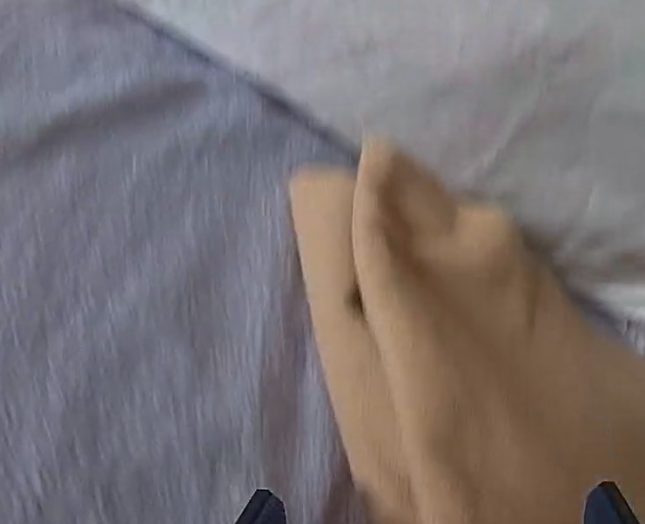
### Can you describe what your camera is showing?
A folded piece of tan fabric lies across a grey cloth surface, with a paler, wrinkled cloth behind it and the tips of my gripper at the bottom edge.

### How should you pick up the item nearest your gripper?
Pinch a raised fold of the soft fabric between your fingers and lift it gently.

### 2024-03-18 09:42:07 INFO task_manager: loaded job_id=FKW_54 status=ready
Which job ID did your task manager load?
The job ID loaded was FKW_54.

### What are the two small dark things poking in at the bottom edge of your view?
They are the tips of my gripper's fingers.

### For this image, determine the depth of pixel <320, 406>. No need to be exact.
about 14 centimetres

### What distance separates the point near <527, 9> from the camera? No need to be exact.
about 17 centimetres

### depth of pixel <107, 158>
No need to be exact.
about 14 centimetres

